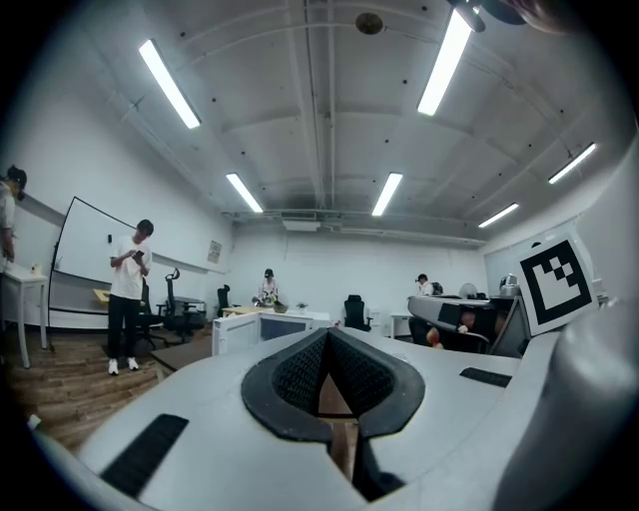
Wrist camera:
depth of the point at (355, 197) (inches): 152.7
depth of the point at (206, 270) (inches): 136.6
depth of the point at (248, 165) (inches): 105.2
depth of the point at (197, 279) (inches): 124.5
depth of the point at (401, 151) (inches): 93.2
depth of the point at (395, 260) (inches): 162.8
